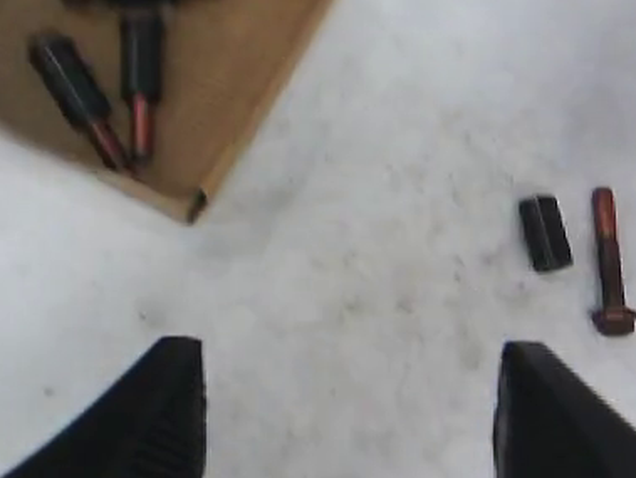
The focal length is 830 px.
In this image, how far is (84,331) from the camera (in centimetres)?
33.0

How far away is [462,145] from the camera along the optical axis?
0.396m

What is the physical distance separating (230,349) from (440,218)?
113 millimetres

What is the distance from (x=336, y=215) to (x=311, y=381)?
74mm

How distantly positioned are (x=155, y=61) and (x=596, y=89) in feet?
0.742

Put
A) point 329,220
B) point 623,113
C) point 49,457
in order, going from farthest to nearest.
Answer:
point 623,113 → point 329,220 → point 49,457

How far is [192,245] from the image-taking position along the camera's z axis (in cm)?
35.0

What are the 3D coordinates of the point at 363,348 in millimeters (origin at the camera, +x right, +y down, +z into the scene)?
(19, 45, 352)

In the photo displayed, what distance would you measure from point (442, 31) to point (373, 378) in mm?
181

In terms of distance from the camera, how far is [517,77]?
1.365 ft

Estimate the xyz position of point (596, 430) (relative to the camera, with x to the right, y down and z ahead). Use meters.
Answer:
(0.030, 0.020, 0.091)

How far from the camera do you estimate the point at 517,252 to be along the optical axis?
1.257ft

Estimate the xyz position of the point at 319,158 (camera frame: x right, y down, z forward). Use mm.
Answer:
(1, -37, 376)

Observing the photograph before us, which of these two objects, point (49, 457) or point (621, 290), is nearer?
point (49, 457)

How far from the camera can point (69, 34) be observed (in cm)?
36.8

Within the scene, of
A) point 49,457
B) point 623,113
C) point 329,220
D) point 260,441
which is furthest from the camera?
point 623,113

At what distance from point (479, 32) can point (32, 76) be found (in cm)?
21.9

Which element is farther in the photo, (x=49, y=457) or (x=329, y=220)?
(x=329, y=220)

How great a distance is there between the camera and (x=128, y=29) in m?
0.360

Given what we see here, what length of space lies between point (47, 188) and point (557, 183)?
235 mm

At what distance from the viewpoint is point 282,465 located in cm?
33.0

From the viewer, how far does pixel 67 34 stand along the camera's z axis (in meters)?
0.368

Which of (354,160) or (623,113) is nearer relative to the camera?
(354,160)
